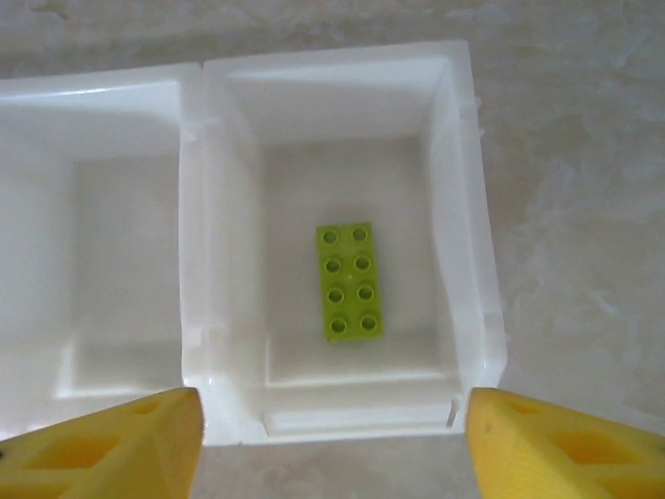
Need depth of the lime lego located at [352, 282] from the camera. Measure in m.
0.223 m from the camera.
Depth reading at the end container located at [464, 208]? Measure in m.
Maybe 0.172 m.
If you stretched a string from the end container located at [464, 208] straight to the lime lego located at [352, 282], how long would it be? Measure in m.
About 0.076 m.
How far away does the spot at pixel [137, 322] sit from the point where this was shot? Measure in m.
It's about 0.247 m away.
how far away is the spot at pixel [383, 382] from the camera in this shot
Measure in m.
Its depth is about 0.235 m.
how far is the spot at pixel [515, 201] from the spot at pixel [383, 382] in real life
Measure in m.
Around 0.135 m, point to point.
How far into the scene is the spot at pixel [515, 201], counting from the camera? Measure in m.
Roughly 0.248 m.
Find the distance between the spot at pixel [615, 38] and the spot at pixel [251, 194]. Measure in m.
About 0.253 m.
